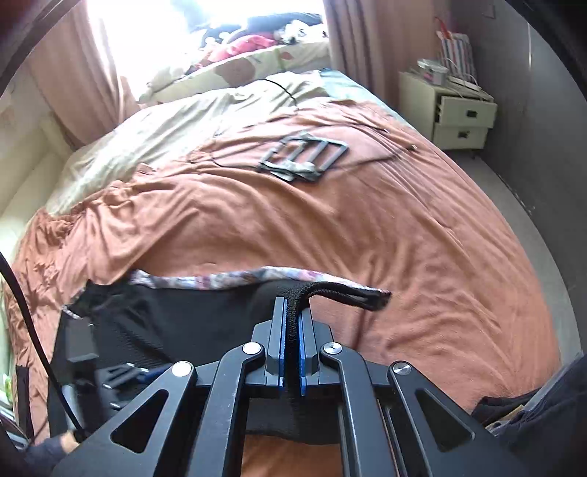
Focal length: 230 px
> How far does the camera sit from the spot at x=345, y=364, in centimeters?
6.8 centimeters.
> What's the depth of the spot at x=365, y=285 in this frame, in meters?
0.219 meters.
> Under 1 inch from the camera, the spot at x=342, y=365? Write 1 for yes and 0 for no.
0
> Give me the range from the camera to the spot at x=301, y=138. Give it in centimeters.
37.1 centimeters.
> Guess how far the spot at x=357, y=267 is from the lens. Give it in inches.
9.2 inches.
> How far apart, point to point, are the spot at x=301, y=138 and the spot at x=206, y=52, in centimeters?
121.4 centimeters.
